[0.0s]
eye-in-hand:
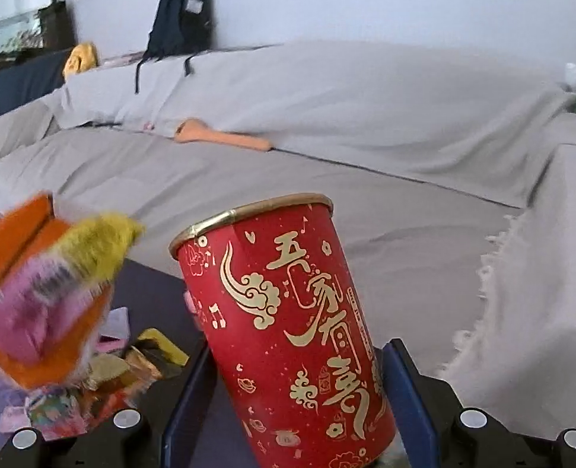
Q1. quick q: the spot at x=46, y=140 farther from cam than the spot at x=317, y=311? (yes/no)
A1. Yes

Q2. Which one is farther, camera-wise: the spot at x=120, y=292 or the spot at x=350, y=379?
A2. The spot at x=120, y=292, I'd say.

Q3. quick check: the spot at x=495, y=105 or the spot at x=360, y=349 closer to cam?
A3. The spot at x=360, y=349 is nearer.

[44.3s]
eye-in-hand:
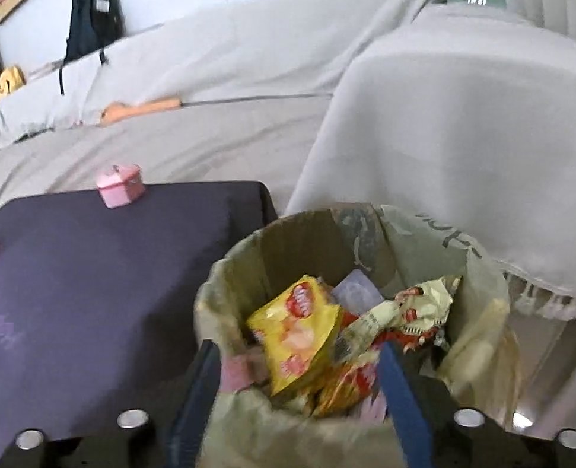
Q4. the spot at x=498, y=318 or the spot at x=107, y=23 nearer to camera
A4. Closer: the spot at x=498, y=318

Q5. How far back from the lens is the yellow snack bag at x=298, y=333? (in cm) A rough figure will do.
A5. Depth: 25 cm.

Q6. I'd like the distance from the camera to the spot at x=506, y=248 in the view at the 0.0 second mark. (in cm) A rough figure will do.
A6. Approximately 54 cm.

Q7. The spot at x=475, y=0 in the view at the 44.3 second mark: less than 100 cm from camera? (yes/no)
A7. Yes

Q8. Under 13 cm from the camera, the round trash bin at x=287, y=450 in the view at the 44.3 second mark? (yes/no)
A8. No

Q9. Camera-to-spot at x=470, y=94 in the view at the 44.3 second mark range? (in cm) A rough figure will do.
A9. Around 25 cm.

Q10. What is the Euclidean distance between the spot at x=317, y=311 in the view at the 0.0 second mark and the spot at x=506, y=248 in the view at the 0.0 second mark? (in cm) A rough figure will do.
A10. I'd say 57 cm.

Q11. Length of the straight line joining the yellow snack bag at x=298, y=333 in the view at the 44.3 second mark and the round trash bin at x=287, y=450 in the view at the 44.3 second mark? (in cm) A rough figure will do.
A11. roughly 9 cm

